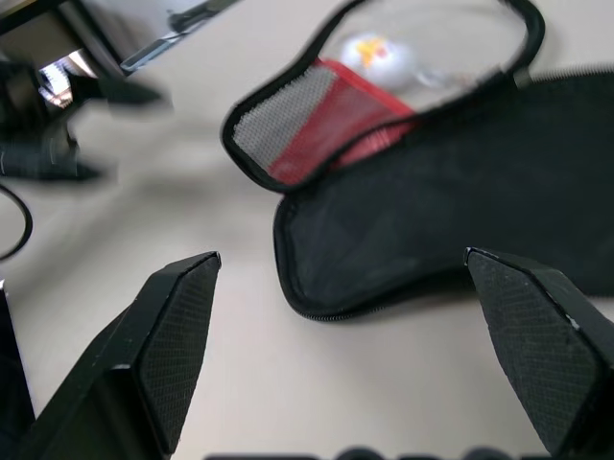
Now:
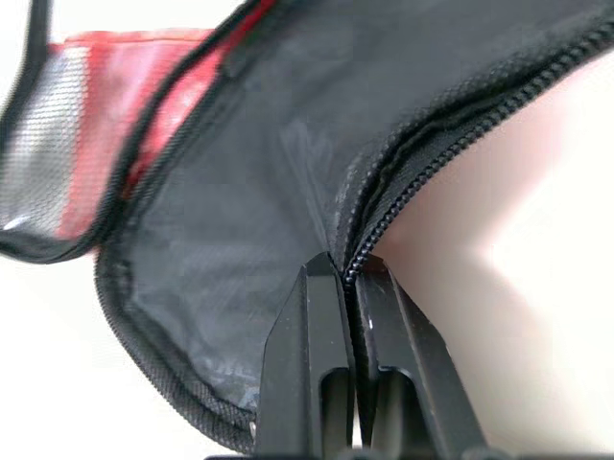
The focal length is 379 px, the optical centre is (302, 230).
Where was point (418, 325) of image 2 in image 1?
on the gripper
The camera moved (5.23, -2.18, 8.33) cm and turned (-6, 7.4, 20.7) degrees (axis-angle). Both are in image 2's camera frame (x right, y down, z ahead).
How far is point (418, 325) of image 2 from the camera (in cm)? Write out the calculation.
In image 1: it moves with the camera, so can't triangulate
Depth by eye ≈ 6.7 cm
